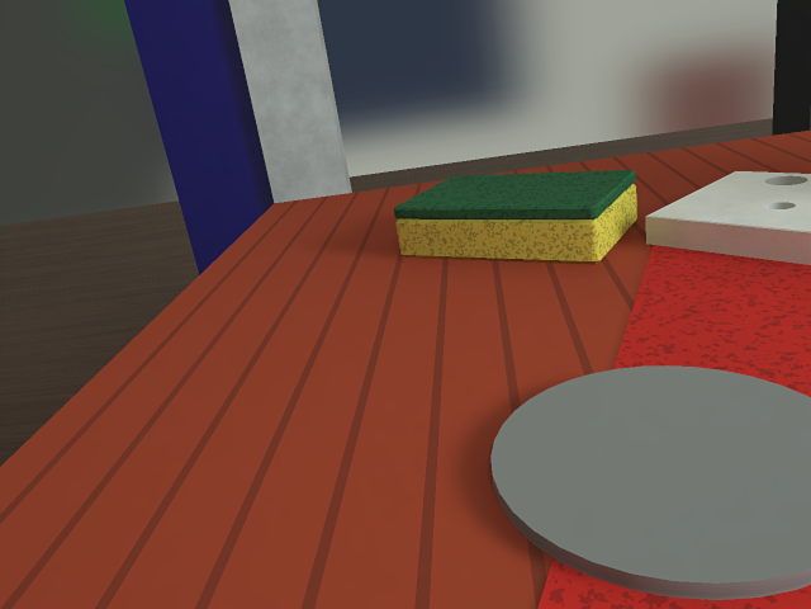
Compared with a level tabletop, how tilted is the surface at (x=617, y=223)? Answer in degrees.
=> 90
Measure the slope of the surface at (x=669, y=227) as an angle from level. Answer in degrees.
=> 90
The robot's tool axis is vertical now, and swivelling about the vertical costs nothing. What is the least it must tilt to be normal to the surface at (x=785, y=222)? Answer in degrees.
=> 1
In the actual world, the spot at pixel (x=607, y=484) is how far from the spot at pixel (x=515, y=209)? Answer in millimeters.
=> 175
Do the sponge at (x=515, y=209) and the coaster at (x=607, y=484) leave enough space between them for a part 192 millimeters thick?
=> no
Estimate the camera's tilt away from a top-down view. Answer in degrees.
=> 69
